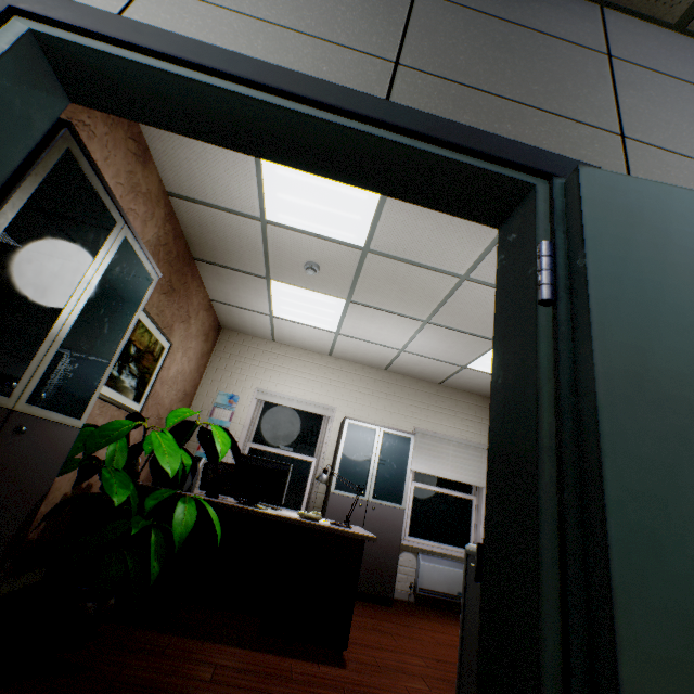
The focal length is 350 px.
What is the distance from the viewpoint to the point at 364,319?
4590 millimetres

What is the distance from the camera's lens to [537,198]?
1010 mm

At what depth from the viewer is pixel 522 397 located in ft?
2.71

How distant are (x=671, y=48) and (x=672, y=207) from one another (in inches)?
48.7

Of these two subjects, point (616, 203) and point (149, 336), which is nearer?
point (616, 203)

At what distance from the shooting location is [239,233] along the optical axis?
3.51 meters

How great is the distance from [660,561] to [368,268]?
10.6ft

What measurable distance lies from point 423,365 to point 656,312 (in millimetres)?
4867

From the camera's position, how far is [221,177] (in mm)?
2885

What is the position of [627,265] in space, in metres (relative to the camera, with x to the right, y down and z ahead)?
(0.66, -0.19, 0.82)

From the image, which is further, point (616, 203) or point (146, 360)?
point (146, 360)

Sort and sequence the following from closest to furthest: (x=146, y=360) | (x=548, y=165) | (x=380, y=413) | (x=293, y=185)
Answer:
(x=548, y=165), (x=293, y=185), (x=146, y=360), (x=380, y=413)

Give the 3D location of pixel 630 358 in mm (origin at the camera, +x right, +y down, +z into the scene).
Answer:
(590, 24, 722)

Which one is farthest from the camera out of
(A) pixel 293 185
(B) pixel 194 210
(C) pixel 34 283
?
(B) pixel 194 210

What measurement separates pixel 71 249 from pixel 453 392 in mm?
5762

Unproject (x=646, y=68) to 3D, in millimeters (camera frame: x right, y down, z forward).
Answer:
(1210, -1123, 1400)

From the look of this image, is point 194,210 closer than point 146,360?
Yes

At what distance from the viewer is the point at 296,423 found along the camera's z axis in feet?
18.8

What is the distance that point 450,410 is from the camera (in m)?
6.07

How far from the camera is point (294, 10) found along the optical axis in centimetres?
116

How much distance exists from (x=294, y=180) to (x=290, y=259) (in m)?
1.07

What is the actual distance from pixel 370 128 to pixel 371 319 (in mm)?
3565

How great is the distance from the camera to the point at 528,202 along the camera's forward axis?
3.43ft
